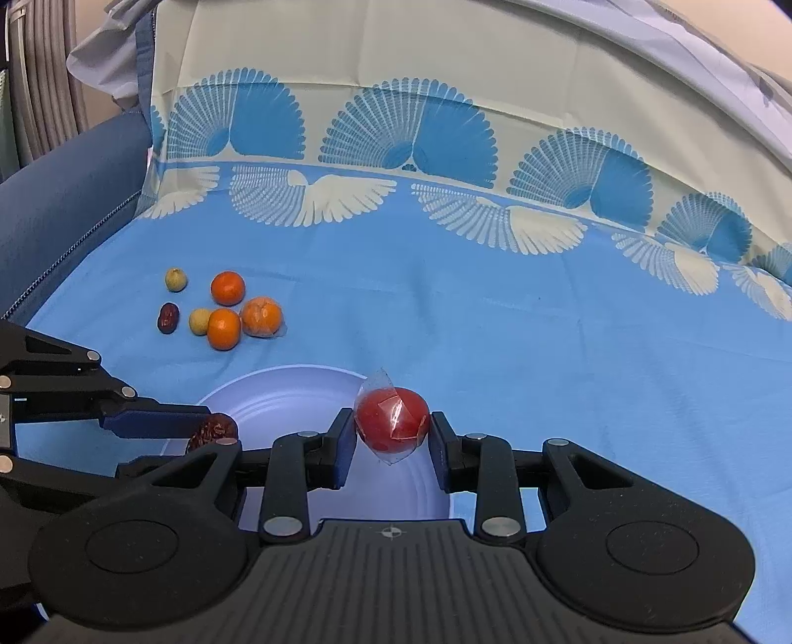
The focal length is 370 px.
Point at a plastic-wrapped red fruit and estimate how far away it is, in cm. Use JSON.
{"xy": [391, 419], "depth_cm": 14.2}
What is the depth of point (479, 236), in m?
0.47
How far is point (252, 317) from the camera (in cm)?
32.4
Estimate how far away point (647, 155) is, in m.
0.46
